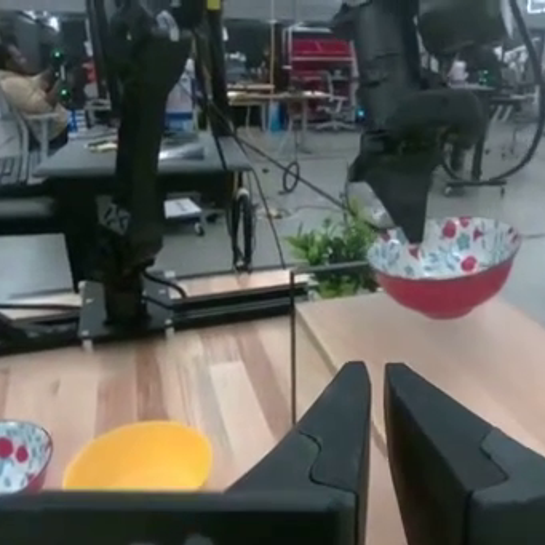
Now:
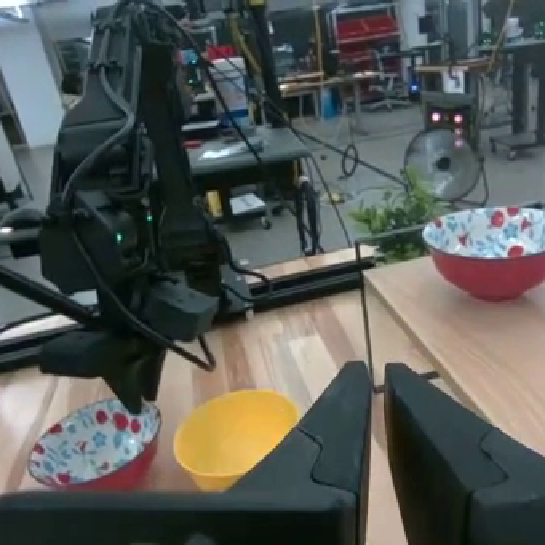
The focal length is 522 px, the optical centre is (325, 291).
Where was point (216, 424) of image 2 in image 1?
[117, 458]
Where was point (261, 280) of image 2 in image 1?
[182, 296]
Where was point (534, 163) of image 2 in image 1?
[467, 202]
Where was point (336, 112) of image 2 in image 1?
[282, 127]
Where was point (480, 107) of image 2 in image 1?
hidden
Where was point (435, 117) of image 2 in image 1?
hidden
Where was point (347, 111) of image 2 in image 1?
[293, 127]
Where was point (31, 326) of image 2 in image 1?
out of view
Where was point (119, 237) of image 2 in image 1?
moved
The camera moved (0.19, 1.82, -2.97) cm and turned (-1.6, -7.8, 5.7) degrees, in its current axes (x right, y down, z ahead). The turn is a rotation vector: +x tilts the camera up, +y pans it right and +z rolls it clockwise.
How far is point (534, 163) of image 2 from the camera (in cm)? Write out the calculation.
Match in image 1: (467, 202)
Lens distortion: small
Without the rotation = (467, 202) rotated by (1.6, 7.8, -5.7) degrees = (537, 164)
Disparity in x = 537 − 534 = 3 px, too small to triangulate
Estimated depth ≈ 461.4 cm
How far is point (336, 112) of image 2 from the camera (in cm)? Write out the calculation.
Match in image 1: (282, 127)
Lens distortion: small
Without the rotation = (282, 127) rotated by (1.6, 7.8, -5.7) degrees = (336, 113)
Disparity in y = 113 − 112 = 1 px, too small to triangulate
Estimated depth ≈ 541.0 cm
